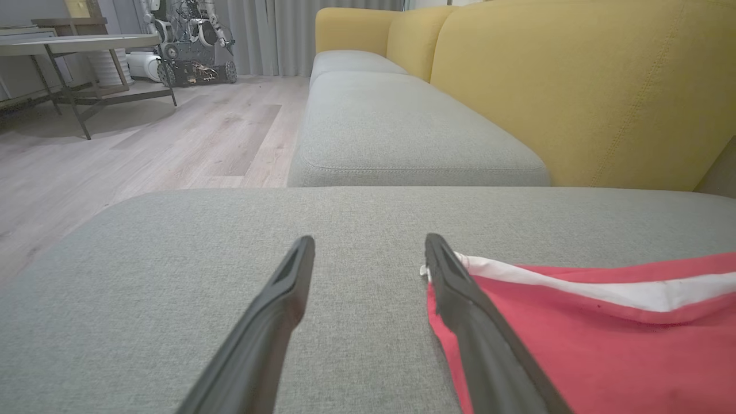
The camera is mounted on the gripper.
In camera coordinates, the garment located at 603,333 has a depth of 18.3 cm.
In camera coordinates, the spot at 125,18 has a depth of 275.4 cm.
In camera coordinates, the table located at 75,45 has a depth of 125.5 cm.
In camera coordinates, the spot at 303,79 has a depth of 309.4 cm.
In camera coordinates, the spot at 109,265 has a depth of 24.4 cm.
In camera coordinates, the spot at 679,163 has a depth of 52.7 cm.
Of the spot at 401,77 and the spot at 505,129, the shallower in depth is the spot at 505,129.
